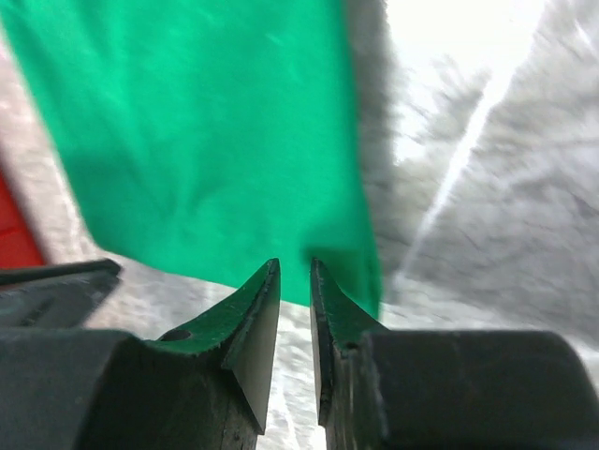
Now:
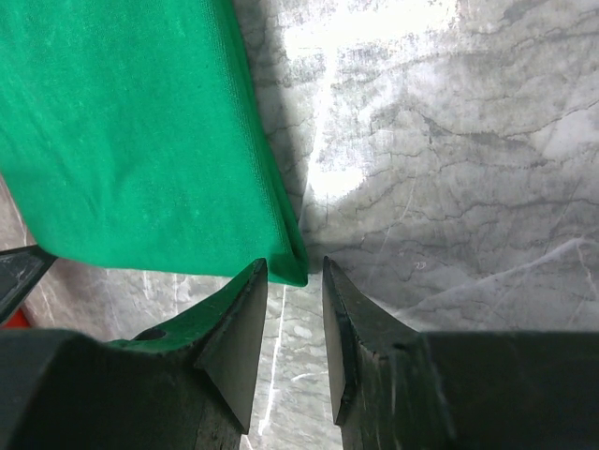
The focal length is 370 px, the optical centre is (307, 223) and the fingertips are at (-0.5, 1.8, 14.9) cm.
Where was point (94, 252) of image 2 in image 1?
[162, 260]
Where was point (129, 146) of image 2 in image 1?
[216, 171]
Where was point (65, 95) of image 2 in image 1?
[156, 116]
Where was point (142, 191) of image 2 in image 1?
[221, 212]
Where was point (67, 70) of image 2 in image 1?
[164, 94]
